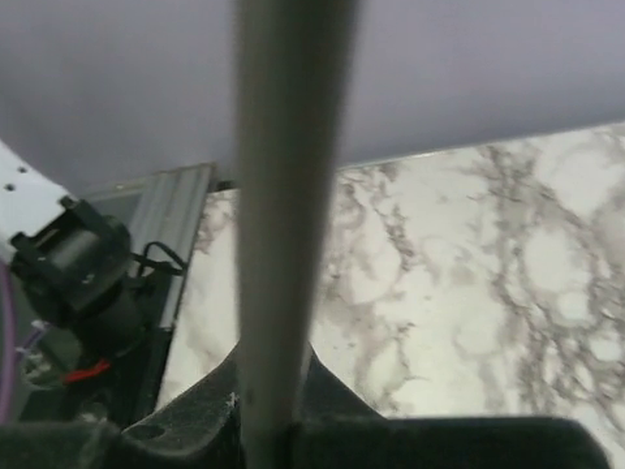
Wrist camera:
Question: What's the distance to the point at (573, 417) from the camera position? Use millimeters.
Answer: Around 347 millimeters

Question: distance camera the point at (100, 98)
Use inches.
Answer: Around 25.0 inches

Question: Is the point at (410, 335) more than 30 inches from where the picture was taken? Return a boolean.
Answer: False

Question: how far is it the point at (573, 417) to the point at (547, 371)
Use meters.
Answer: Around 0.039 meters

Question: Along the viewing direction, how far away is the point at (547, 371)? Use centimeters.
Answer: Around 37.7 centimeters

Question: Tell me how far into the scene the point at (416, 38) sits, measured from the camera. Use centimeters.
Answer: Around 58.3 centimeters

